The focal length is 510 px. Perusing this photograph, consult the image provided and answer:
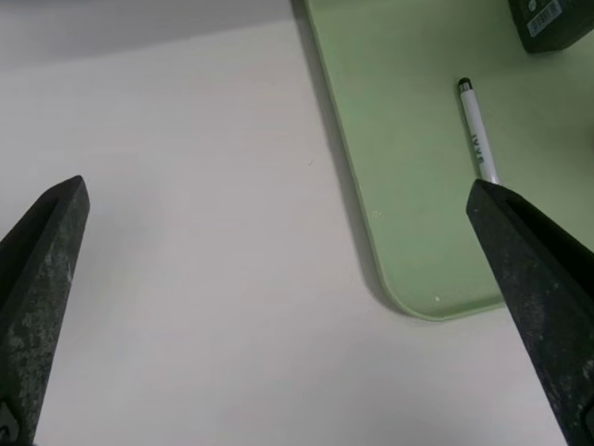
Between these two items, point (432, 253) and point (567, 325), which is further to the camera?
point (432, 253)

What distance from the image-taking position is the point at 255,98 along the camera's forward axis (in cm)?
34.6

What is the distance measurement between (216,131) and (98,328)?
14.7 cm

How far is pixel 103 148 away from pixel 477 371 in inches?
10.91

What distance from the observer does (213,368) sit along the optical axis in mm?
307

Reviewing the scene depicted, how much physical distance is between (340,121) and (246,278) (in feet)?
0.393

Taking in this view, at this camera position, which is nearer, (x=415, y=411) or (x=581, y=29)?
(x=415, y=411)

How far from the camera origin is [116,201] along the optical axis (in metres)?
0.317

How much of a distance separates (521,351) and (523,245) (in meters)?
0.266

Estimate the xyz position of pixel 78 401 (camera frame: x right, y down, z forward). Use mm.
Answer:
(-129, 105, 290)

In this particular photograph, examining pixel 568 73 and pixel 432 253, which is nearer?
pixel 432 253

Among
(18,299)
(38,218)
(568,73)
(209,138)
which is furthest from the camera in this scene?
(568,73)

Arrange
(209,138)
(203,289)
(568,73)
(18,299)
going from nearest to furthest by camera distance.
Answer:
(18,299) → (203,289) → (209,138) → (568,73)

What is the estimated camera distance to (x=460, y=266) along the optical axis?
1.126 ft

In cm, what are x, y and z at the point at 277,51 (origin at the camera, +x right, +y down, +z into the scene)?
(-1.5, -12.0, 35.6)

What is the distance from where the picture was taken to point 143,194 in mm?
321

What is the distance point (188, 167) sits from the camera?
1.080 feet

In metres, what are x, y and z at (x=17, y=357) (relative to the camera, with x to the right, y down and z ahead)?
(-0.044, 0.021, 0.076)

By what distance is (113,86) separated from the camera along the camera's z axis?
1.090 ft

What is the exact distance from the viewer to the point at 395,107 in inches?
14.16

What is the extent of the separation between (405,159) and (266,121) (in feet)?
0.318

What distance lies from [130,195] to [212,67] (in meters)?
0.105

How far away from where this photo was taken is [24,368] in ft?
0.258
